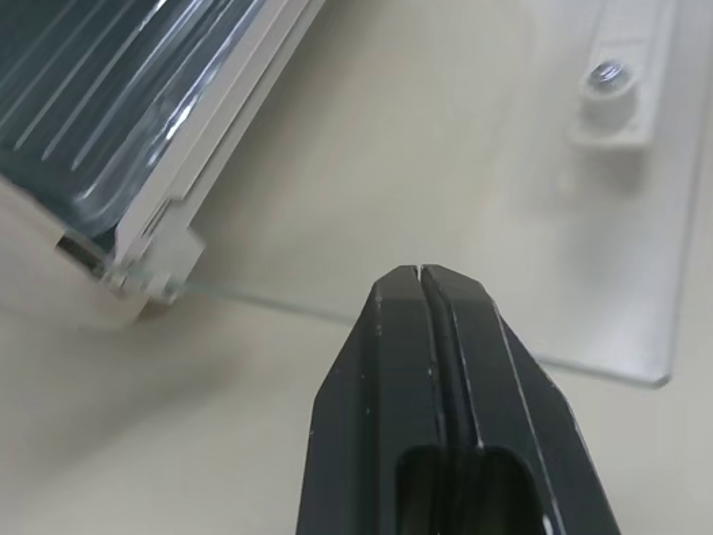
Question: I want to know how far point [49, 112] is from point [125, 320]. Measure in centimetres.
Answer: about 13.0 cm

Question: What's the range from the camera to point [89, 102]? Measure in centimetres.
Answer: about 25.1 cm

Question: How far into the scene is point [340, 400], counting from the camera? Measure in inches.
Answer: about 2.6 in

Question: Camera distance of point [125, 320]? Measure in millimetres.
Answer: about 187 mm

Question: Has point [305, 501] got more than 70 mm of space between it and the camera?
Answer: no

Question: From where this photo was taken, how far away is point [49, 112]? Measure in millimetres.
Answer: about 254 mm

